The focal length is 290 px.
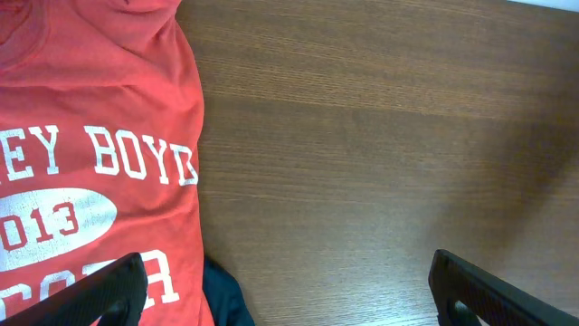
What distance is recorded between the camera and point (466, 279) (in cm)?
7.6

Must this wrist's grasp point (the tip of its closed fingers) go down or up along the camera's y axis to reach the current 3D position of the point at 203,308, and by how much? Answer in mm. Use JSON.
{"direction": "down", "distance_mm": 102}

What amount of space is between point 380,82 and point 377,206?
0.138 meters

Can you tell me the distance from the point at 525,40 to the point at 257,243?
16.22 inches

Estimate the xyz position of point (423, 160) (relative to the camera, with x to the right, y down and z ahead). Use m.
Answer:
(0.154, -0.003, 0.339)

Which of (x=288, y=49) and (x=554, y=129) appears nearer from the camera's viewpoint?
(x=288, y=49)

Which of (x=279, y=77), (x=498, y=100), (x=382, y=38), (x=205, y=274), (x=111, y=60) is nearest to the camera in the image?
(x=111, y=60)

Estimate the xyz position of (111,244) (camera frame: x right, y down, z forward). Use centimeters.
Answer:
(-15.4, 6.9, 25.2)

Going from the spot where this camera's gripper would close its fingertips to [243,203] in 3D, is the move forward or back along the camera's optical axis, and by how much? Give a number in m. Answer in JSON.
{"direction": "forward", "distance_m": 0.204}

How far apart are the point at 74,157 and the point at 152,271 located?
0.385 ft

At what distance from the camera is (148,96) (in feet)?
0.824

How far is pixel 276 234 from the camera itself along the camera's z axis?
30.6cm

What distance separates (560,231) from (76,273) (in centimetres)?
55.2

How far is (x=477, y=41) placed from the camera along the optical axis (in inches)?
13.91

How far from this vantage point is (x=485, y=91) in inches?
14.00

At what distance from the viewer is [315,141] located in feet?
1.031

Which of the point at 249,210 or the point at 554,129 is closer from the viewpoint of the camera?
the point at 249,210

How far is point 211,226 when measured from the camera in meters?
0.294

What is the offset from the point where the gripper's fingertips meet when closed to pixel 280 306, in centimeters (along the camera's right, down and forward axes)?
(-1.0, 11.6, 21.2)

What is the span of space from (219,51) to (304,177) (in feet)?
0.507

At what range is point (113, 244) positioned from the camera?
0.252m

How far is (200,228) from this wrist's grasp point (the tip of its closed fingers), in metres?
0.207

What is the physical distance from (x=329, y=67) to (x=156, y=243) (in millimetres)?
243

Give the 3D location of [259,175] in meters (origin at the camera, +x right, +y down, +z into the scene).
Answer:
(-0.032, 0.012, 0.303)

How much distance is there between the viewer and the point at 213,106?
0.294 meters

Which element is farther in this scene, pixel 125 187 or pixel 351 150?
pixel 351 150

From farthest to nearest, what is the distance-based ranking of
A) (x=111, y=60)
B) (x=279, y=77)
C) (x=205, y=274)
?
(x=279, y=77) → (x=205, y=274) → (x=111, y=60)
